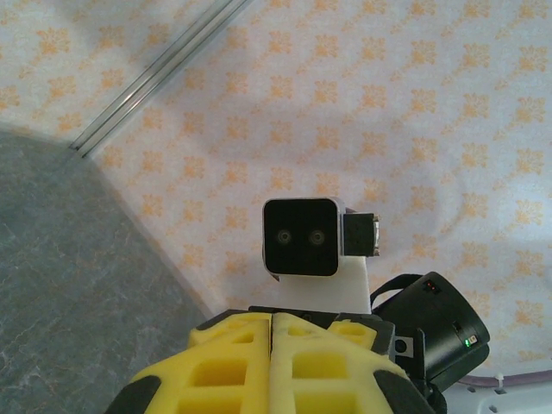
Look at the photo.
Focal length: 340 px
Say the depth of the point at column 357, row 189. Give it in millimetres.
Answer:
670
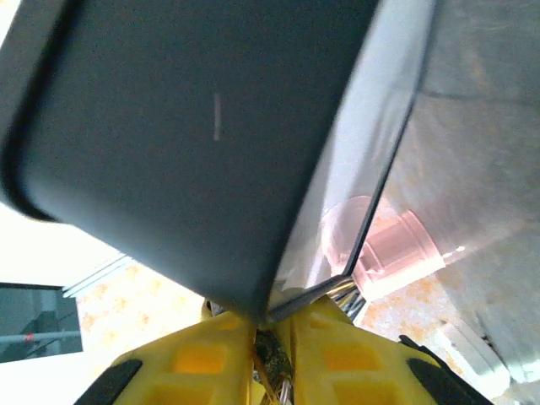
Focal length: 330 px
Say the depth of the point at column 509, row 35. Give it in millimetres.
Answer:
107
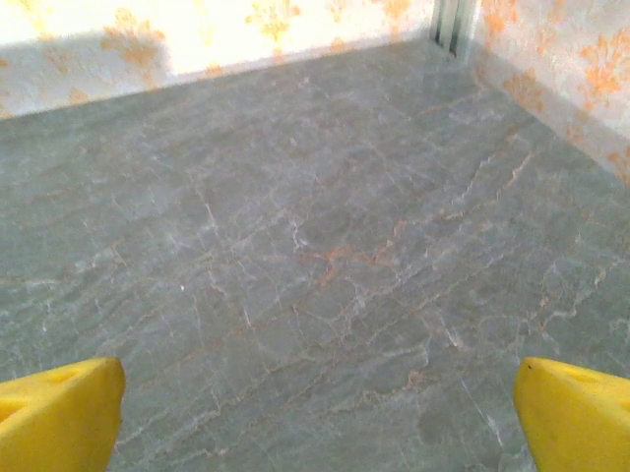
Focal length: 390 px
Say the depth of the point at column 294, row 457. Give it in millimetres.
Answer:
158
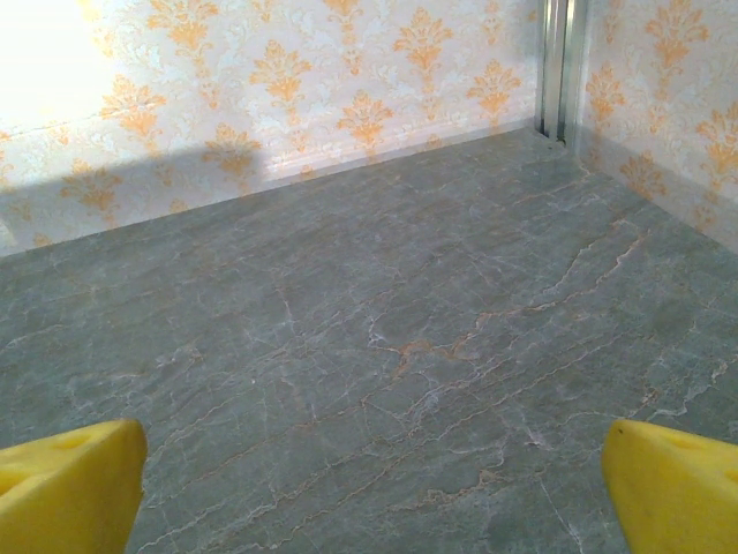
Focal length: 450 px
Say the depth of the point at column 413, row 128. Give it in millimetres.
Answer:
488
